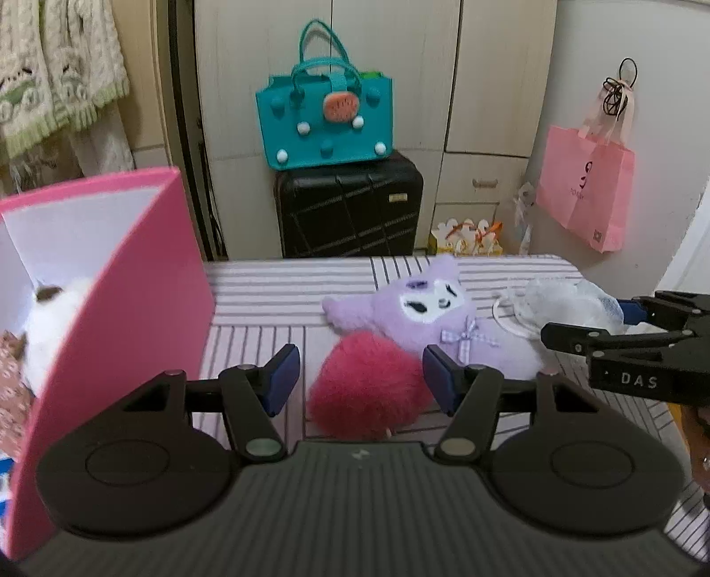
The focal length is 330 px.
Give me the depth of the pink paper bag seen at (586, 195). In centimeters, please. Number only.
67.9

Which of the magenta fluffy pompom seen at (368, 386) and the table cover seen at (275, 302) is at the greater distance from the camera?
table cover

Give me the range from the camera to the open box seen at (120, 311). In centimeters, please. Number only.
10.3

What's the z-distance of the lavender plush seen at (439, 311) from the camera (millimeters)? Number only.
192

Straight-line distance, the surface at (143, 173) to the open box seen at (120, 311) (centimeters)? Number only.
9.7

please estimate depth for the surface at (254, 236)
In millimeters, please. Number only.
1022

